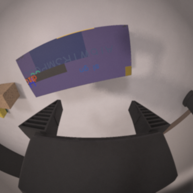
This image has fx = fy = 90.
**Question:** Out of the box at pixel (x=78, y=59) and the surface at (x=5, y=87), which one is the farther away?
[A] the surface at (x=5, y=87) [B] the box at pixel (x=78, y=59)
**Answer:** A

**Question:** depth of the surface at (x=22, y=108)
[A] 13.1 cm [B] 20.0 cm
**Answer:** B

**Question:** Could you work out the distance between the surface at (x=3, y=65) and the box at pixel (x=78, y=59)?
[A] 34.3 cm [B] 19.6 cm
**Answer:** B

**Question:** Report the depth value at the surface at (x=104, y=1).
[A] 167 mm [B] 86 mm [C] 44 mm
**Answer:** B

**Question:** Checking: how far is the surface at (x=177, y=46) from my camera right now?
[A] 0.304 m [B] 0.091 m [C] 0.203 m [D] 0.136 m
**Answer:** D

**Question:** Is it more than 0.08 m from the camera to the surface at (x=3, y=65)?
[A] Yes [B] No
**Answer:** A

